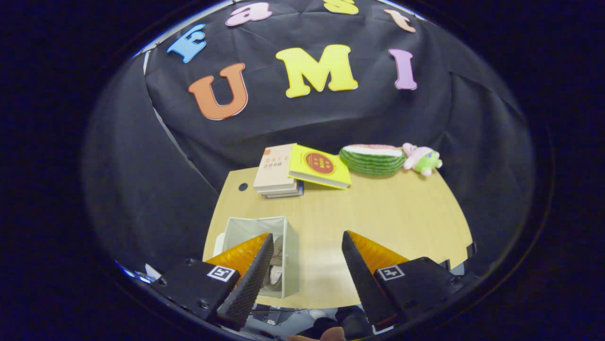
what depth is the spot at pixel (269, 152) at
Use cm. 74.0 centimetres.
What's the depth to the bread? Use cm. Bread not visible.
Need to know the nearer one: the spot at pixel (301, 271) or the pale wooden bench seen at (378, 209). The spot at pixel (301, 271).
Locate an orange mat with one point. No orange mat in this image.
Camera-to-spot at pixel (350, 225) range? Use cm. 50.6 centimetres.
